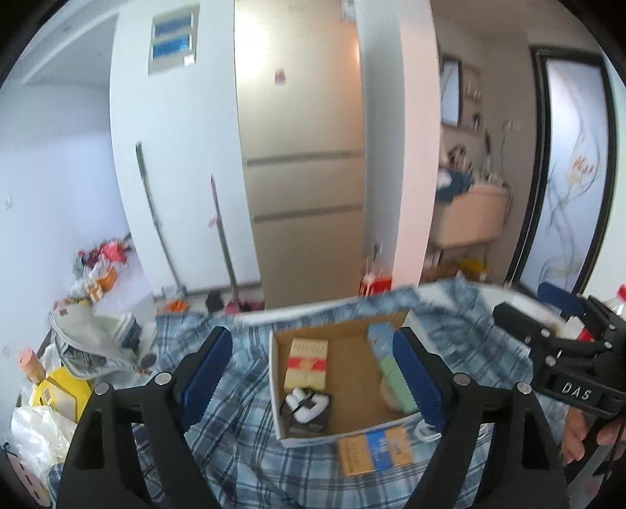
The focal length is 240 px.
[request] i need the depth for the spot at pixel <121, 267>
No need to be exact.
[reply] 2083 millimeters
[request] The open cardboard box located at <344, 352> is how far from the camera? No need to be exact.
[reply] 371 millimeters
[request] Which is the closer of the two, the spot at pixel <248, 156> or the green flat pack located at <395, 382>?
[reply] the green flat pack located at <395, 382>
[request] How far do you reckon the spot at pixel <248, 156> is from the blue plaid cloth located at <243, 439>? No need to be exact.
[reply] 926 millimeters
[request] Is the orange-blue packet located at <376, 450> set back farther from the camera than the yellow-red packet located at <307, 362>?
[reply] no
[request] Is the distance from the camera to the spot at pixel <398, 161> smaller than the distance from the camera to the blue plaid cloth located at <243, 439>?
[reply] no
[request] how far away is the green flat pack located at <395, 382> from the yellow-red packet located at <307, 362>
No need to be exact.
[reply] 130 millimeters
[request] camera to the spot at pixel <227, 138> distance pls
No need to be exact.
[reply] 1230 millimeters
